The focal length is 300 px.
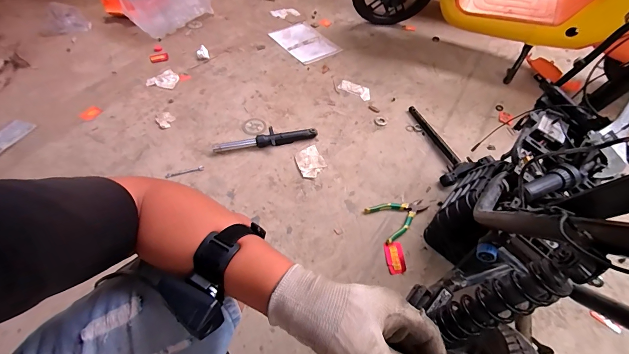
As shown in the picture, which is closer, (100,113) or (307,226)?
(307,226)

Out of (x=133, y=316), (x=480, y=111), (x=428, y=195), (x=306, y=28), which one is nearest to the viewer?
(x=133, y=316)

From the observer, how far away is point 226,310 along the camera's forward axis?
14.81 inches

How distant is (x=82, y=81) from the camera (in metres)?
1.24

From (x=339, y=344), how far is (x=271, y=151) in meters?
0.89

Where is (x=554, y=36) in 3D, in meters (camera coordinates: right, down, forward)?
(1.047, -0.611, 1.327)

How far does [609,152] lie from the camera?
0.67 m

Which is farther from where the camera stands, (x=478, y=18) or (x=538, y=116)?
(x=478, y=18)

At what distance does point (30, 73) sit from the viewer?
1.24 meters

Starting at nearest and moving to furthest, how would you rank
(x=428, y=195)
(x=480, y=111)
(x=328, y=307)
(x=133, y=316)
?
1. (x=328, y=307)
2. (x=133, y=316)
3. (x=428, y=195)
4. (x=480, y=111)

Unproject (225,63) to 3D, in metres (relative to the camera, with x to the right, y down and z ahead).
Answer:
(-0.413, -0.526, 1.406)

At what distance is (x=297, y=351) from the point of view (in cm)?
72.9

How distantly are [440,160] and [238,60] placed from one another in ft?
3.28

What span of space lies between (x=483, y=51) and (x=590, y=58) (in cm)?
96.6

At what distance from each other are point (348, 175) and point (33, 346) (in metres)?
0.85

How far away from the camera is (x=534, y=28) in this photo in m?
1.33

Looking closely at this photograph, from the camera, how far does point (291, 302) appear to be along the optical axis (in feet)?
0.85

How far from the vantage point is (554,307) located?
832 mm

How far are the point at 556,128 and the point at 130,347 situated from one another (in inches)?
39.04

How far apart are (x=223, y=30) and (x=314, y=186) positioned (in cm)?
108.9

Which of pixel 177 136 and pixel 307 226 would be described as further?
pixel 177 136

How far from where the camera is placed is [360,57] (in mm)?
1528

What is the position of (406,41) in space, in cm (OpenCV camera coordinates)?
(50.6, -74.3, 167.1)
